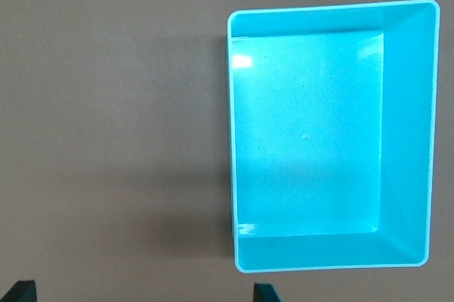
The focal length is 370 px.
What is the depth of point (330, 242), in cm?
52.4
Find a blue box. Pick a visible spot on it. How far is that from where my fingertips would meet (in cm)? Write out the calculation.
Where the fingertips would meet: pixel (148, 292), depth: about 16.4 cm
Blue box: pixel (408, 120), depth: about 46.8 cm
Ahead = object depth - fingertip depth = 46.8 - 16.4 = 30.4 cm
Right of the fingertips: about 31.4 cm
Down from the fingertips: about -11.0 cm
Total distance = sqrt(ahead^2 + right^2 + down^2) = sqrt(30.4^2 + 31.4^2 + (-11.0)^2) = 45.1 cm
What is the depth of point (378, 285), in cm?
56.1
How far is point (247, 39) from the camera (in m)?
0.522
